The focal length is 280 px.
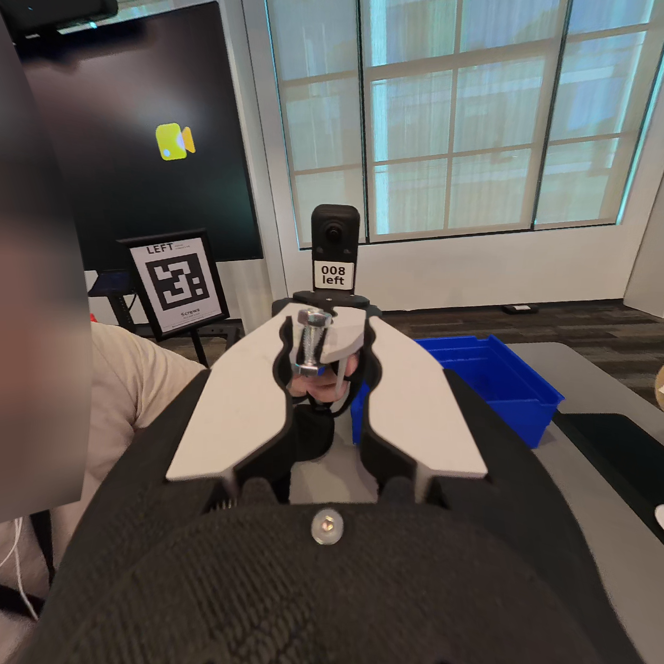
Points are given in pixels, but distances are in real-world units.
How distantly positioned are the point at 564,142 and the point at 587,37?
665 mm

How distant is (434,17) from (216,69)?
208.5 centimetres

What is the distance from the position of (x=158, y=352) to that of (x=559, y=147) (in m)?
3.354

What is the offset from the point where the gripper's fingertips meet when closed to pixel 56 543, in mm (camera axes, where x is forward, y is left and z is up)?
(155, 295, -234)

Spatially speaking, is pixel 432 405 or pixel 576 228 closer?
pixel 432 405

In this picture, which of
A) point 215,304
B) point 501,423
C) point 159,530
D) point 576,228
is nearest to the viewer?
point 159,530

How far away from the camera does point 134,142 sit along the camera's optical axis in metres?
1.279

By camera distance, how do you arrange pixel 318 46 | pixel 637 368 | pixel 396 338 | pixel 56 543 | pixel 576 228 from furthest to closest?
1. pixel 576 228
2. pixel 318 46
3. pixel 637 368
4. pixel 56 543
5. pixel 396 338

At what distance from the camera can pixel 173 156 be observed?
1288mm

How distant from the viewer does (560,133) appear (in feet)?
7.672

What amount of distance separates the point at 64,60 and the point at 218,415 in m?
1.941

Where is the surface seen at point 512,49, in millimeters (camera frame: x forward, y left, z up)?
(2166, -1400, 2198)

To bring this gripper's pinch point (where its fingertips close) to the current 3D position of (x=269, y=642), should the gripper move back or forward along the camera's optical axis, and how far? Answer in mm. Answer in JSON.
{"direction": "back", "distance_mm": 107}

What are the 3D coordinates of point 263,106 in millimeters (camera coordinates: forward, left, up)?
(2392, 592, 1938)

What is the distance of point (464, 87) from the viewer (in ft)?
7.491

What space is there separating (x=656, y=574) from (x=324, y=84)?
3156 mm

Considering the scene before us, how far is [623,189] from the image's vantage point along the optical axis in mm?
2436

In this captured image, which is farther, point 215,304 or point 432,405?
point 215,304

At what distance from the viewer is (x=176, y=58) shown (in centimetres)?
114.2

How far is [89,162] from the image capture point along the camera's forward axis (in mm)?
1327

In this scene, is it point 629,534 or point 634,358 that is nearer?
point 629,534

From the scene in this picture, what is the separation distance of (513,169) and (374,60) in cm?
149.6

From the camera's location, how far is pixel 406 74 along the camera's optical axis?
228.8cm

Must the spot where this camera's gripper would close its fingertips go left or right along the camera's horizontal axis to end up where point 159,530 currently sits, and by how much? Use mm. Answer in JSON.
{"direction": "left", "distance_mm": 31}

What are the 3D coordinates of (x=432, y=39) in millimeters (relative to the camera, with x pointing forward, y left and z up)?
(2187, -791, 2298)

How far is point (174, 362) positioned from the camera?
42.8cm

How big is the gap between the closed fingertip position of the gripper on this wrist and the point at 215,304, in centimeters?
93.1
